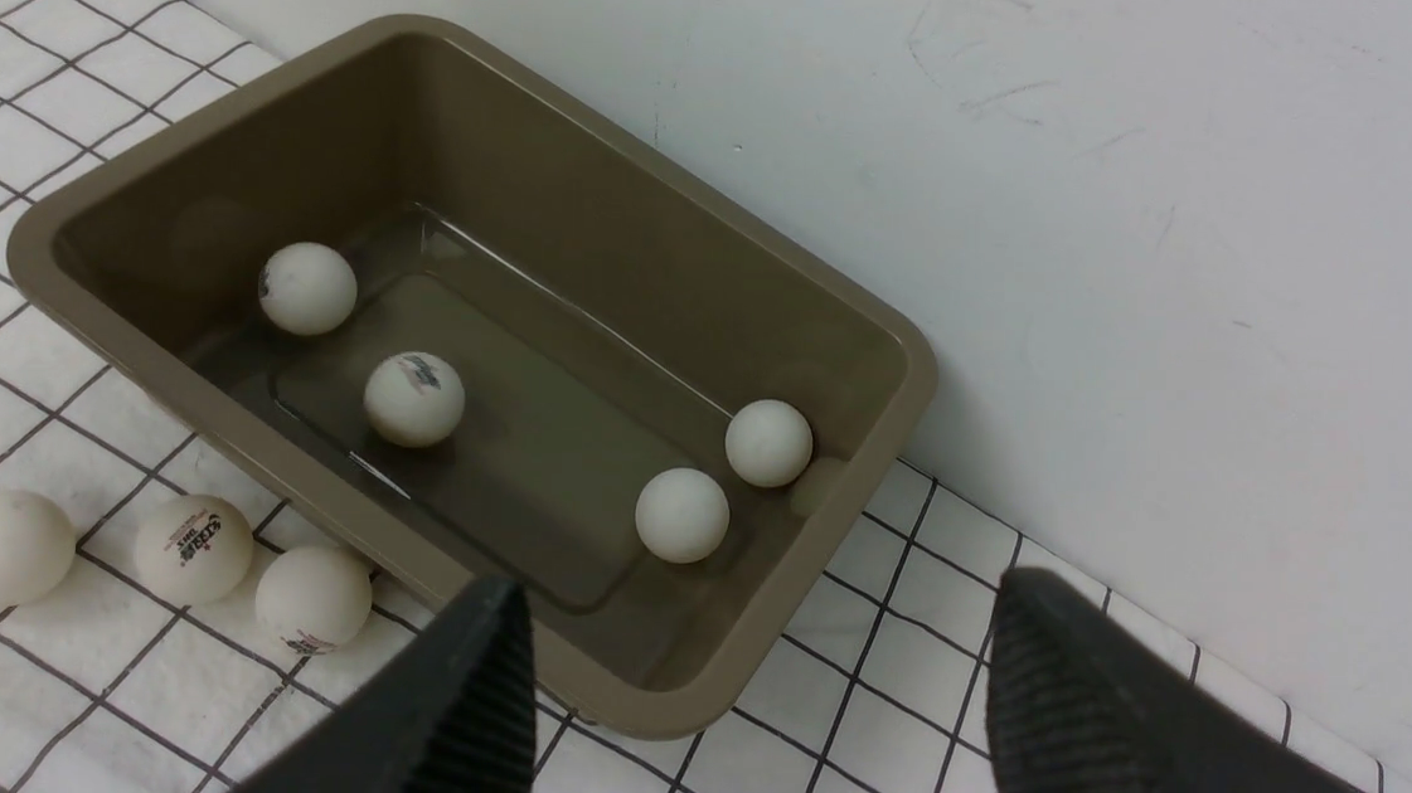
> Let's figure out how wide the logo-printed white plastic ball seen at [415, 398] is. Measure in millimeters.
Probably around 41 mm.
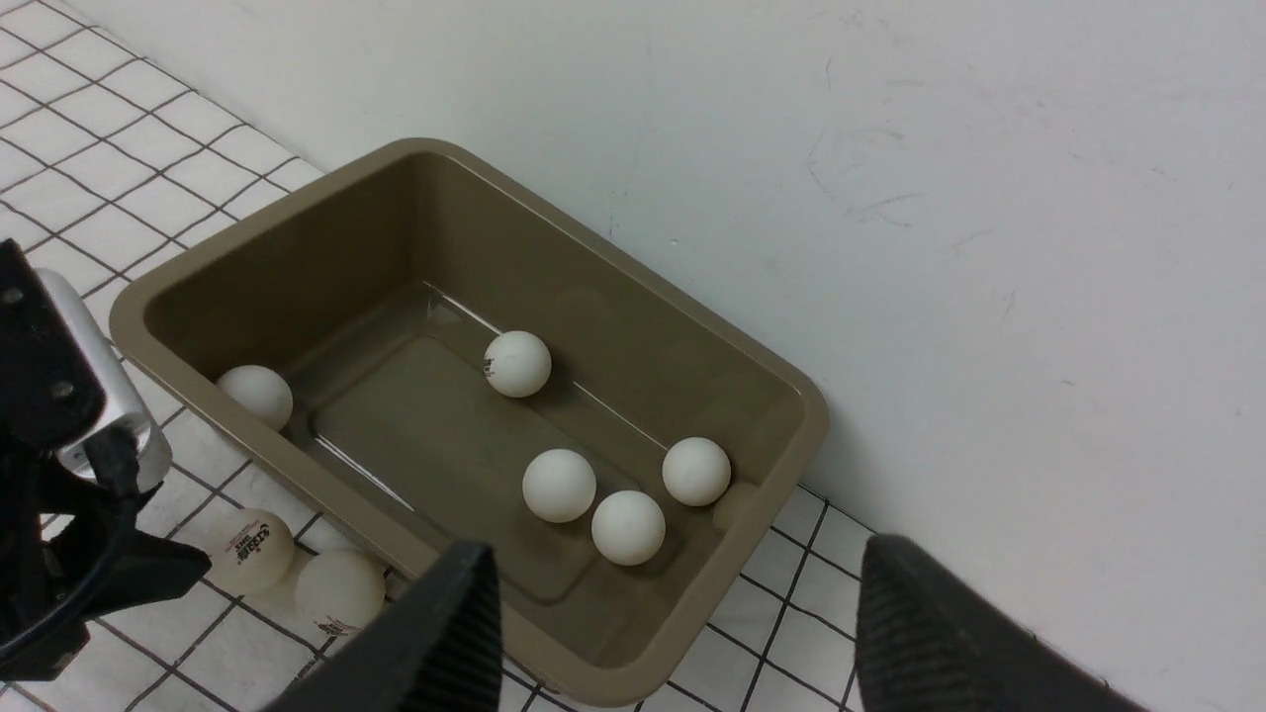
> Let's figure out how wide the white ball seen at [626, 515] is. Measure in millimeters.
Probably around 39 mm.
